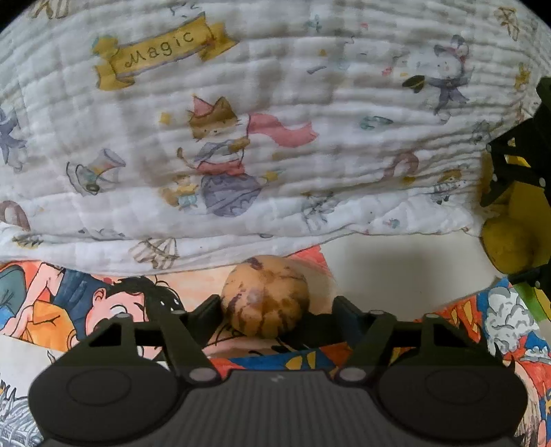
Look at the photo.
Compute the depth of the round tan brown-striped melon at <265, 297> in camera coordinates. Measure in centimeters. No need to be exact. 13 cm
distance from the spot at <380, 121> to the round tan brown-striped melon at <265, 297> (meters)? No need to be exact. 0.13 m
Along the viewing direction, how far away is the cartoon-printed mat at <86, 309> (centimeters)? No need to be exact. 14 cm
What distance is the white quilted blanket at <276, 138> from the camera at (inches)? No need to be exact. 5 in
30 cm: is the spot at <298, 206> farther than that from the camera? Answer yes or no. no
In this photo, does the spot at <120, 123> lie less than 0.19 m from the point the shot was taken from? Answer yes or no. yes
